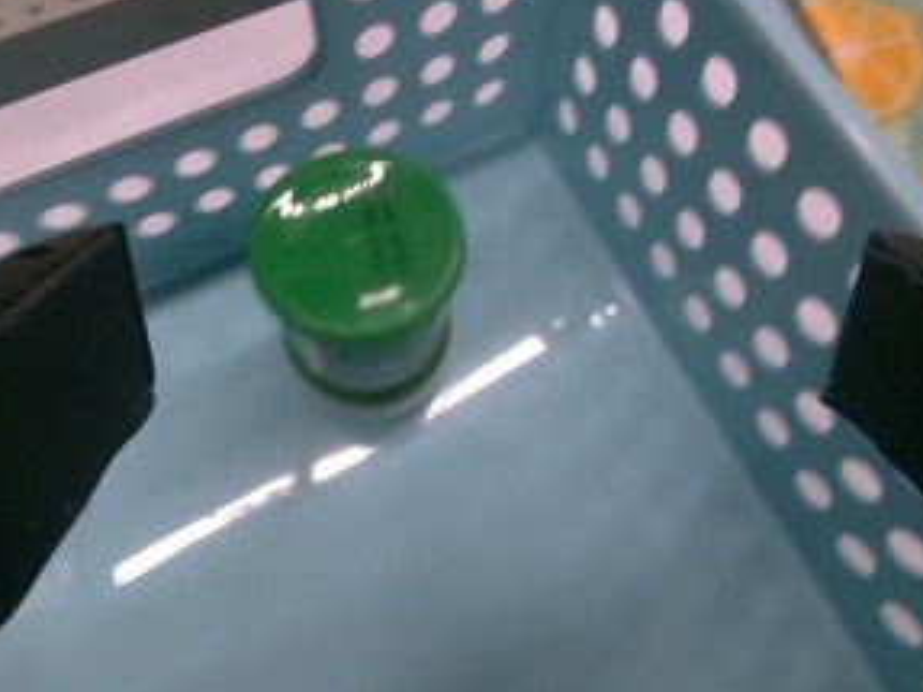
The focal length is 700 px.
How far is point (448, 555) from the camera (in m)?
0.160
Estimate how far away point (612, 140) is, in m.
0.164
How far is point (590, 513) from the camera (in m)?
0.165
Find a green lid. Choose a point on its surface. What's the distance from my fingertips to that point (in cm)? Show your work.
Where the fingertips would meet: at (474, 285), depth ≈ 10.8 cm
Green lid: at (355, 239), depth ≈ 12.6 cm
Forward = object depth - fingertip depth = 12.6 - 10.8 = 1.8 cm
Right of the fingertips ≈ -2.1 cm
Down from the fingertips ≈ -0.9 cm
Straight-line distance = sqrt(forward^2 + right^2 + down^2) = sqrt(1.8^2 + (-2.1)^2 + (-0.9)^2) = 2.9 cm
